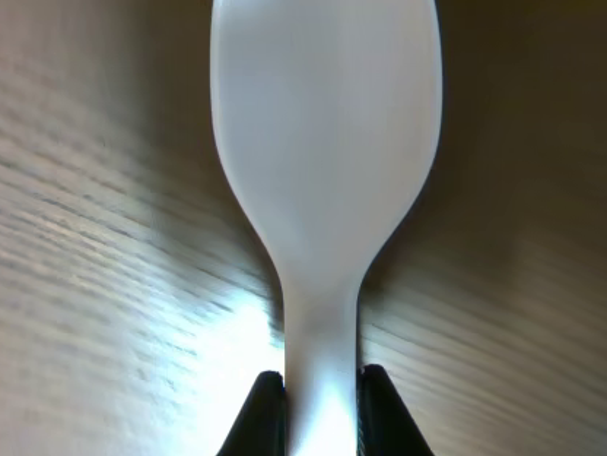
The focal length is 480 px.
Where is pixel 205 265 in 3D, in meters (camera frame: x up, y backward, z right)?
(-0.008, -0.102, -0.021)

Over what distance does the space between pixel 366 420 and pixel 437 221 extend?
0.144 ft

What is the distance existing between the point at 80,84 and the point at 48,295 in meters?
0.047

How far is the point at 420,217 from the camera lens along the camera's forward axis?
0.097 metres

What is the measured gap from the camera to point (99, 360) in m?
0.113

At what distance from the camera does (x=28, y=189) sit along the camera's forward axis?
97 mm

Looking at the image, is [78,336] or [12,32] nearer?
[12,32]

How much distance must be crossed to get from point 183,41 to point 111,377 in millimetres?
78

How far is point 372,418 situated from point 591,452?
92 mm

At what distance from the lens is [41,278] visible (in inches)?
4.12

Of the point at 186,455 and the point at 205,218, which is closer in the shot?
the point at 205,218

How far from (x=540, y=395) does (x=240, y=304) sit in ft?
0.257

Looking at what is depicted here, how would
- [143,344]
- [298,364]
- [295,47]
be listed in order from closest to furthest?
[295,47]
[298,364]
[143,344]

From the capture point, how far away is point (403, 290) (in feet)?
0.340

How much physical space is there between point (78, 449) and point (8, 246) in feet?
0.186

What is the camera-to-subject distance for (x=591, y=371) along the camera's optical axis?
0.112 m

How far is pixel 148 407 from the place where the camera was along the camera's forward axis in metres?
0.118

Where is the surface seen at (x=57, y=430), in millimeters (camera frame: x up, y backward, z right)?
(-50, -122, -60)

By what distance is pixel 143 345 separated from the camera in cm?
11.1

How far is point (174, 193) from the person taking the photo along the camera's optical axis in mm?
96

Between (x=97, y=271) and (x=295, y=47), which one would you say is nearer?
(x=295, y=47)

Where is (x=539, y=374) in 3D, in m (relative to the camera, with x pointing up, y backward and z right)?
(-0.036, -0.113, 0.058)

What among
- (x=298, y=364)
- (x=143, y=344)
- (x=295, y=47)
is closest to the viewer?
(x=295, y=47)
